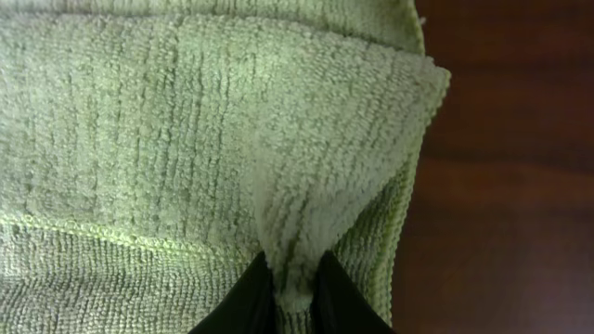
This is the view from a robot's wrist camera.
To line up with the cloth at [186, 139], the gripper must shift left.
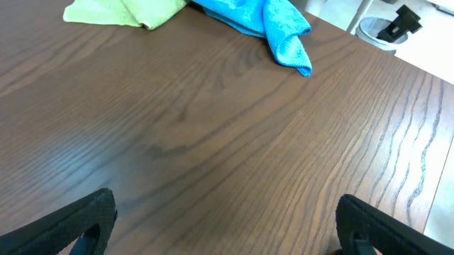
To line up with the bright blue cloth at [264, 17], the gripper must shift right.
